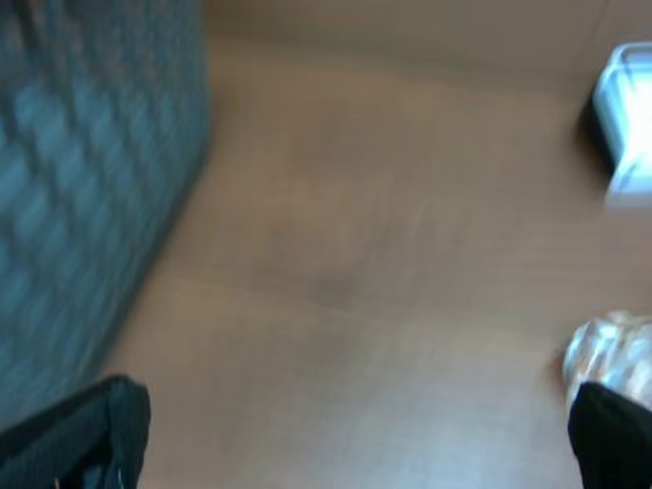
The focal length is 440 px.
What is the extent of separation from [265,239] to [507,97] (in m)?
0.40

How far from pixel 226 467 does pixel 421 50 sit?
53.6 centimetres

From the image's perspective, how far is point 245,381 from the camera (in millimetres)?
350

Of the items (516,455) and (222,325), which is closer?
(516,455)

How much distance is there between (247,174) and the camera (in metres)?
0.50

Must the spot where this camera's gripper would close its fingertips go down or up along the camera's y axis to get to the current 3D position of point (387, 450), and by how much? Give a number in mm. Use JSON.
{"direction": "down", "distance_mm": 115}

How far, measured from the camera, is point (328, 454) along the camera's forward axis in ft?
1.03

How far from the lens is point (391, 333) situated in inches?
14.65

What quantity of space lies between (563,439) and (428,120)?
0.39 metres

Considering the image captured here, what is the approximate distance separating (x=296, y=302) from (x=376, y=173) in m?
0.19

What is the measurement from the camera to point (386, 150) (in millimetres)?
521

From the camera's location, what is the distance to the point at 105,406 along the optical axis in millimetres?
86

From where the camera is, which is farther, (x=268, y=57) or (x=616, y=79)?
(x=268, y=57)

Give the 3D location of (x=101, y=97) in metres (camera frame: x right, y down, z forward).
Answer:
(-0.132, -0.087, 0.267)

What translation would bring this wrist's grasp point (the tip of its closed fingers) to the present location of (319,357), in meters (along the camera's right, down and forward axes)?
(-0.010, 0.058, 0.265)

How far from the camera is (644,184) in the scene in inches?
17.54

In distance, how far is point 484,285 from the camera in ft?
1.31

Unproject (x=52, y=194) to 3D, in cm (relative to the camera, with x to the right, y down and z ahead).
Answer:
(-14.3, -2.6, 24.0)

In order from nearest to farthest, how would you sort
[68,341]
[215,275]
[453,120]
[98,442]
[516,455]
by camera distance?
[98,442] < [68,341] < [516,455] < [215,275] < [453,120]

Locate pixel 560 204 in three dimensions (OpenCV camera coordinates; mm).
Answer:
(255, -44, 463)

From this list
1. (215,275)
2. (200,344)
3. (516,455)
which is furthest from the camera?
(215,275)

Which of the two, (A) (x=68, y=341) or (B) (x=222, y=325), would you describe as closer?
(A) (x=68, y=341)

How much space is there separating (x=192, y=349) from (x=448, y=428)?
0.695 ft

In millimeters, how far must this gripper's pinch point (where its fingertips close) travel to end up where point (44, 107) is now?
214

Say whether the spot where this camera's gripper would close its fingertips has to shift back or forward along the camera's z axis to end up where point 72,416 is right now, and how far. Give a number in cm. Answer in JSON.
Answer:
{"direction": "back", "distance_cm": 1.8}

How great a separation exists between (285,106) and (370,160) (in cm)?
14.8

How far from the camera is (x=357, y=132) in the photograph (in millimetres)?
543
